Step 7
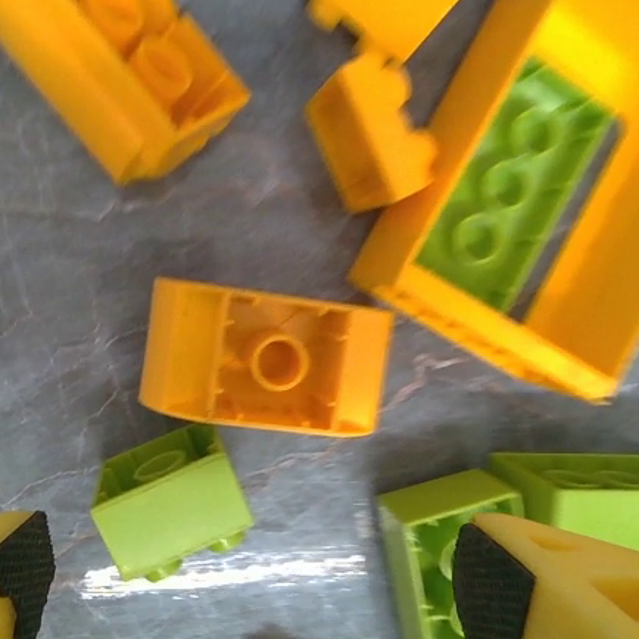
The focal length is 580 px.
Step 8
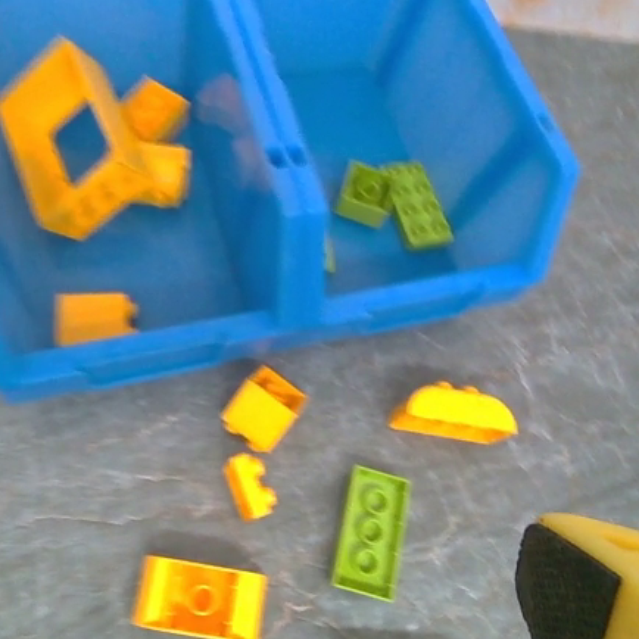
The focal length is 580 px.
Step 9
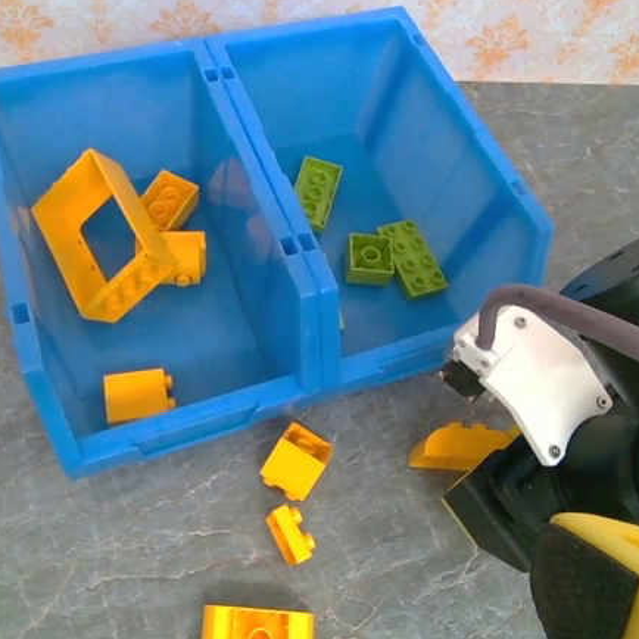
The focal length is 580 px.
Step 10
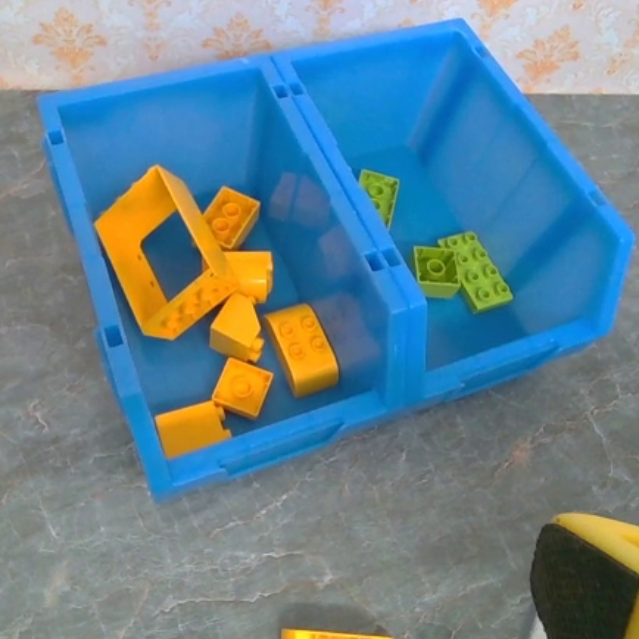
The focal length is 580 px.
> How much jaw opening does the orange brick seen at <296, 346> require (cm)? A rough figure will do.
That'd be about 3 cm.
